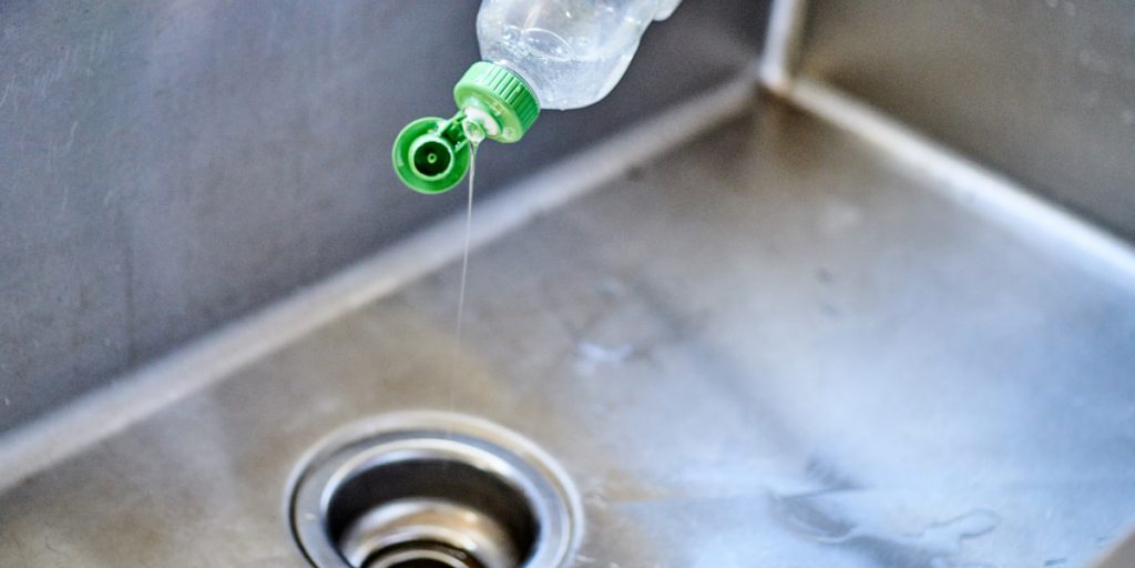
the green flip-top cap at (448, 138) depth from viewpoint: 67.7cm.
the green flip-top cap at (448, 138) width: 2.5cm.
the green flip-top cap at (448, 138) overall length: 5.3cm.
